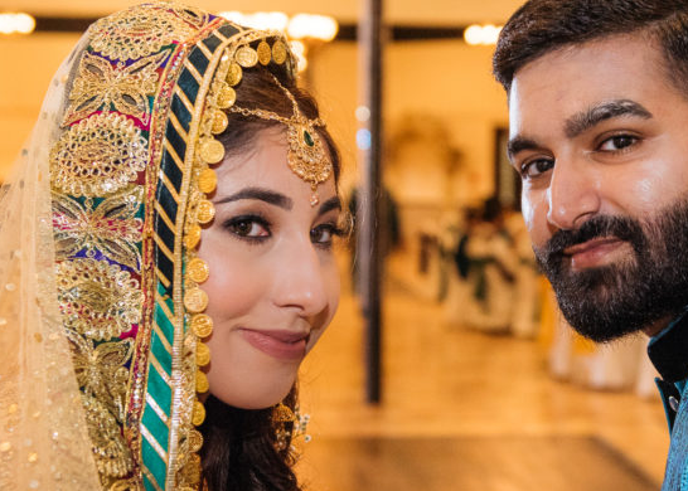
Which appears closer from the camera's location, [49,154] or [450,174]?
[49,154]

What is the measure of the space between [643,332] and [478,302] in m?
10.3

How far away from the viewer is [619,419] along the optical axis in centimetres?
676

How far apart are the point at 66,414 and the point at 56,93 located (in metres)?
0.41

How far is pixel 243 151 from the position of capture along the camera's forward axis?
1289 millimetres

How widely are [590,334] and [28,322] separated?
2.01 ft

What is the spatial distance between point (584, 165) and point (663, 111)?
99mm

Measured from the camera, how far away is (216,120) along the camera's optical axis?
4.20 feet

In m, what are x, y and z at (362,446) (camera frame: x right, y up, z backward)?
(0.10, -1.12, -6.07)

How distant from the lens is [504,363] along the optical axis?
9411 mm

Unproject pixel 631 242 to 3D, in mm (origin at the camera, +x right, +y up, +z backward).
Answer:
(306, 3, -1152)

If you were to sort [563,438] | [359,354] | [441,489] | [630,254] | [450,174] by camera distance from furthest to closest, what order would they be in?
[450,174], [359,354], [563,438], [441,489], [630,254]

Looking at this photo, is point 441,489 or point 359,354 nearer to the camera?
point 441,489

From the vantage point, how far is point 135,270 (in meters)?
1.26

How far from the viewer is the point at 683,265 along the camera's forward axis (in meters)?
1.15

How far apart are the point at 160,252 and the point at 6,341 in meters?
0.20

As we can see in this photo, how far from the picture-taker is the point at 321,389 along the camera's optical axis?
25.2 feet

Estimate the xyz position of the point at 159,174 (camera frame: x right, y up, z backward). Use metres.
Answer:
(-0.21, 0.08, -1.25)

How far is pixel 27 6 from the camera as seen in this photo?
32.9 ft

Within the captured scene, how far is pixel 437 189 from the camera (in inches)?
748

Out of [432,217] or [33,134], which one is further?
[432,217]

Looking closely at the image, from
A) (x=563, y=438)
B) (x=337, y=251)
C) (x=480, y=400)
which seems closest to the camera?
(x=337, y=251)

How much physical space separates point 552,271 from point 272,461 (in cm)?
54
